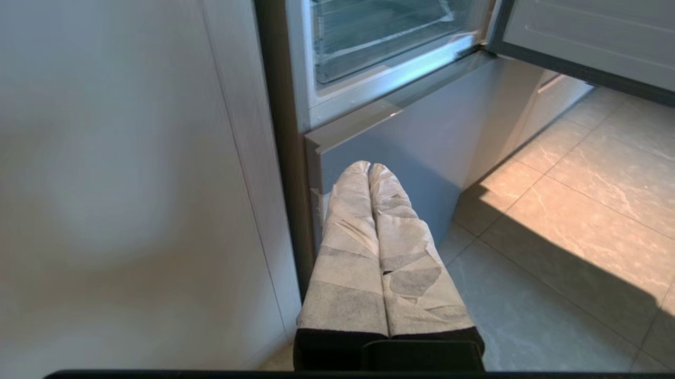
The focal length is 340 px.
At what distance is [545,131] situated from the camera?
2.04 meters

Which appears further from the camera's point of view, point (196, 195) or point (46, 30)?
point (196, 195)

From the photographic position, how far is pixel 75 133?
0.39 metres

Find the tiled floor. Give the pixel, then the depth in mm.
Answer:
(580,210), 1600 mm

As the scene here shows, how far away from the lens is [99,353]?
0.60 meters

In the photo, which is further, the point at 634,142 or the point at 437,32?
the point at 634,142

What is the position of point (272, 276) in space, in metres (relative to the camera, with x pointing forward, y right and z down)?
(0.856, -0.161, 0.209)

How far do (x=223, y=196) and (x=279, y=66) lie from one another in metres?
0.24

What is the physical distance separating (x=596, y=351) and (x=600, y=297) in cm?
23.4

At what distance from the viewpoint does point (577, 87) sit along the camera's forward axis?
6.391 ft

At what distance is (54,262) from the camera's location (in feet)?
1.50

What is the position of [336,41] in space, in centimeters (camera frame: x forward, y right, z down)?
(64.2, -0.1, -28.2)

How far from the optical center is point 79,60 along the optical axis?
1.178 ft

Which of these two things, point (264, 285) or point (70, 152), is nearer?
point (70, 152)

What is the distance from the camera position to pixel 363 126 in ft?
2.11

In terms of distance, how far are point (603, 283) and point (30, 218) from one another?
1.70 m

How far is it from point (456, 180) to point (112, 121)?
0.98 m

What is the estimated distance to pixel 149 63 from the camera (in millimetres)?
406
